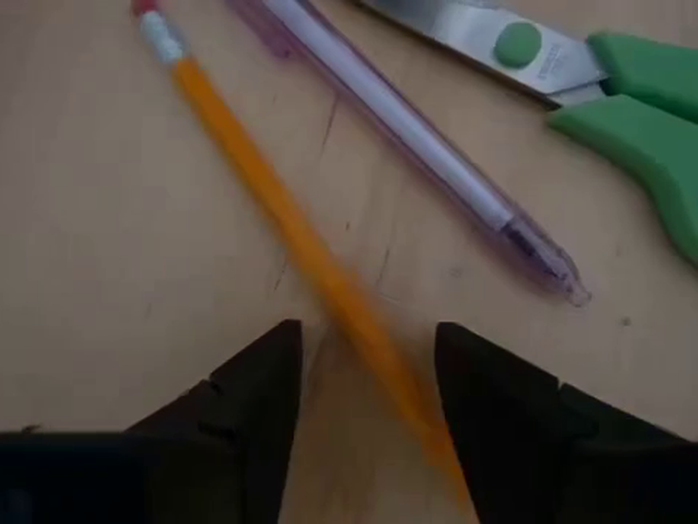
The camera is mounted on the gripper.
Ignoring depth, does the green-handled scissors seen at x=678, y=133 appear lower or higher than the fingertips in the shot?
Higher
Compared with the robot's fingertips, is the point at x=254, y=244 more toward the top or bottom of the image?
Top
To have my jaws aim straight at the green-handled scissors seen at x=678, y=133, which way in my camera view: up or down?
Up
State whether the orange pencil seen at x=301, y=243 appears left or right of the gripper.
Left
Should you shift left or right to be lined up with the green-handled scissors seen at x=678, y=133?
Right
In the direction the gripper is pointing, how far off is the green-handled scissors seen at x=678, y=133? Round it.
0.02 m
